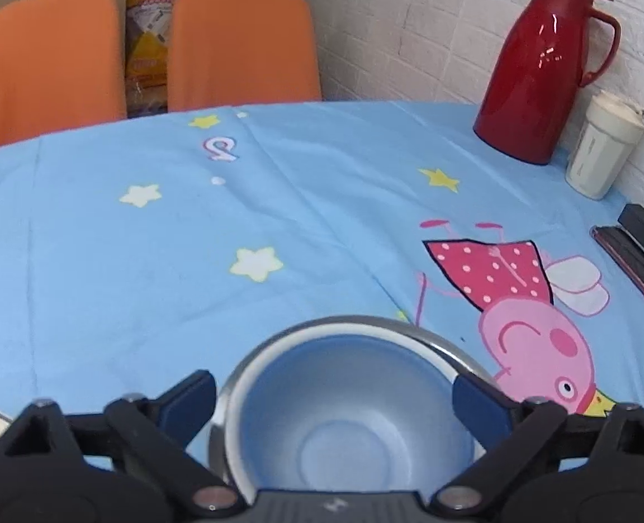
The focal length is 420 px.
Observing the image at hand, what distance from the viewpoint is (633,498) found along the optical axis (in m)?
0.046

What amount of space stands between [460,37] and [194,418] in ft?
2.736

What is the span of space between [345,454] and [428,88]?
81.8cm

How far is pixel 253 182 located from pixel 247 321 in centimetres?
16.3

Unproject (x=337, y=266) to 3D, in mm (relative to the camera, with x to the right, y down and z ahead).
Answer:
(12, 3, 310)

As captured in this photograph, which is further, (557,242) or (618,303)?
(557,242)

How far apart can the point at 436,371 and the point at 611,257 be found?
353 mm

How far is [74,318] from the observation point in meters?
0.233

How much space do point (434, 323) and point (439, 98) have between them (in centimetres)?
67.7

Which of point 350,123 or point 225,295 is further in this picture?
point 350,123

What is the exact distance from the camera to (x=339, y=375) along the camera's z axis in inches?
8.06

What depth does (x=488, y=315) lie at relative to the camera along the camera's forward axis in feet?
0.970

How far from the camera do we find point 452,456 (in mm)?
165

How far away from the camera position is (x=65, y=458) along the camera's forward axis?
62 millimetres

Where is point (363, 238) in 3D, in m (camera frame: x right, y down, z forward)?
(0.034, -0.019, 0.339)

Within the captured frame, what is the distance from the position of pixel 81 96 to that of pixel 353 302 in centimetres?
74.8

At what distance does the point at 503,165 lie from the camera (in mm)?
513

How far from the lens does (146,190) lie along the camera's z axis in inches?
13.63

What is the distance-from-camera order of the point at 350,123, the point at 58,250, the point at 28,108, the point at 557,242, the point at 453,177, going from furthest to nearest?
the point at 28,108 → the point at 350,123 → the point at 453,177 → the point at 557,242 → the point at 58,250

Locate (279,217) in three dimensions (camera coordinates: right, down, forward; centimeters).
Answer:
(-3.5, -3.6, 34.3)

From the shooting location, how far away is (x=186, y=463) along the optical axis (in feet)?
0.227

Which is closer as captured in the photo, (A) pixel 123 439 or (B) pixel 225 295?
(A) pixel 123 439

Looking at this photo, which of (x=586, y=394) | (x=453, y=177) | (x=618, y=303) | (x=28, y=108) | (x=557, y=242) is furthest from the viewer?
(x=28, y=108)
